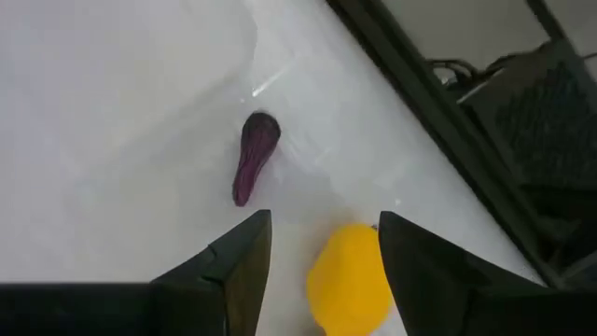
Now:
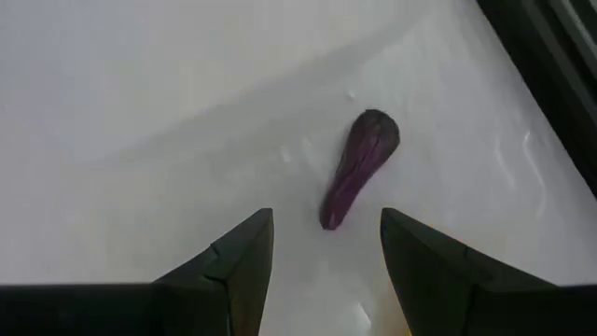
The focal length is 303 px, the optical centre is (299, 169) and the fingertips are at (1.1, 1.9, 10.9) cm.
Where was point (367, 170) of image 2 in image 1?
[259, 159]
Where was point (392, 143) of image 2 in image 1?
[275, 135]
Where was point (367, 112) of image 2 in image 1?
[253, 115]
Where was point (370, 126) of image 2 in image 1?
[255, 127]
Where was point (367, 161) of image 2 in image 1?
[259, 152]
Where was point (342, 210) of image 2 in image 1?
[247, 191]
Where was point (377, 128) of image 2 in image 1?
[261, 127]
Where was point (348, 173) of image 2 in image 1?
[245, 163]
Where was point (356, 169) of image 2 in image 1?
[252, 159]
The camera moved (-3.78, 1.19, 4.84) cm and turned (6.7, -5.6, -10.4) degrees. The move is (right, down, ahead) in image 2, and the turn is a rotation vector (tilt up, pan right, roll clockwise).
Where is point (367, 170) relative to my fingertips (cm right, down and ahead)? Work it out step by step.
In image 1: (259, 159)
Lens distortion: small
Corrected for the turn = (259, 159) rotated by (-6.7, 5.6, 10.4) degrees = (288, 190)
Shift in x = 288 - 367 = -79 px
Pixels from centre = 288 - 299 = -11 px
Depth = (focal length × move right - pixels from centre × move ahead) / shift = (303 × (-3.78) - (-11) × 4.84) / (-79) = (-1145.34 - (-53.24)) / (-79) = -1092.1 / (-79) = 13.8 cm
Right of the camera = (x - centre x) × depth / focal length = (367 - 299) × 13.8 / 303 = 3.1 cm
Down from the camera = (y - centre y) × depth / focal length = (170 - 169) × 13.8 / 303 = 0.0 cm
From the fingertips = (right, down, depth) - fingertips = (3.1, 0.0, 13.8) - (1.1, 1.9, 10.9) = (2.0, -1.9, 2.9) cm
Would the fingertips close on that exact spot? no
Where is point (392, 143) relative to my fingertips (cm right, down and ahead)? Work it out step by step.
In image 1: (275, 135)
Lens distortion: small
Corrected for the turn = (275, 135) rotated by (-6.7, 5.6, 10.4) degrees = (308, 169)
Shift in x = 308 - 392 = -84 px
Pixels from centre = 308 - 299 = 9 px
Depth = (focal length × move right - pixels from centre × move ahead) / shift = (303 × (-3.78) - 9 × 4.84) / (-84) = (-1145.34 - 43.56) / (-84) = -1188.9 / (-84) = 14.2 cm
Right of the camera = (x - centre x) × depth / focal length = (392 - 299) × 14.2 / 303 = 4.4 cm
Down from the camera = (y - centre y) × depth / focal length = (143 - 169) × 14.2 / 303 = -1.2 cm
From the fingertips = (right, down, depth) - fingertips = (4.4, -1.2, 14.2) - (1.1, 1.9, 10.9) = (3.3, -3.1, 3.3) cm
Would the fingertips close on that exact spot? no
